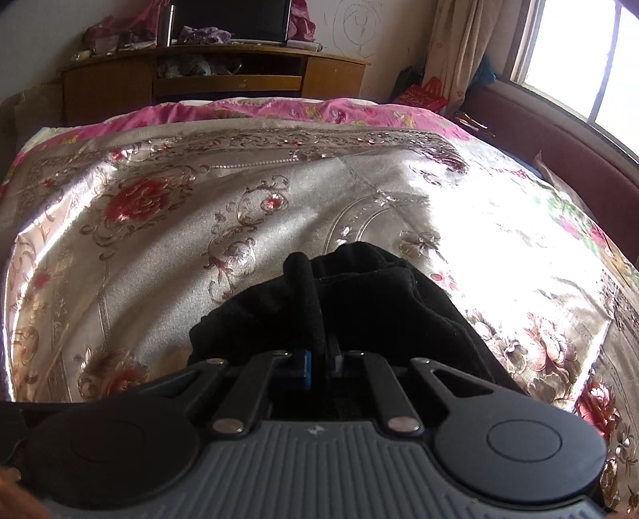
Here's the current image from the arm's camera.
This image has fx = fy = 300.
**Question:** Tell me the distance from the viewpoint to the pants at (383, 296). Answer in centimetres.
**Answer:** 15.6 cm

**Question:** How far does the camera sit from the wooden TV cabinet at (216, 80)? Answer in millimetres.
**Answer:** 905 mm

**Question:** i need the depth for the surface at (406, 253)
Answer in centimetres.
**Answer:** 30.7 cm

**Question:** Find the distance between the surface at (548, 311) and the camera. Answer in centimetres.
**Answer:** 30.5 cm

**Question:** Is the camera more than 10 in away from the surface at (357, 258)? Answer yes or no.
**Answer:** No

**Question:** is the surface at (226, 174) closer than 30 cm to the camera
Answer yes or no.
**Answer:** No

